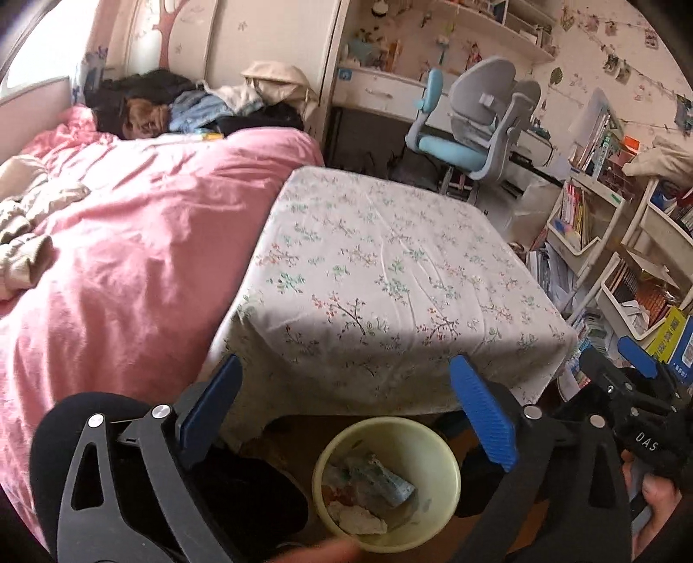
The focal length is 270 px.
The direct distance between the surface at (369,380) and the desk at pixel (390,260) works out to 6.9 in.
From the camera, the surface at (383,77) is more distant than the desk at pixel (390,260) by 23.7 in.
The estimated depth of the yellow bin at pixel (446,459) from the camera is 13.1 in.
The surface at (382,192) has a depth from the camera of 24.2 in.
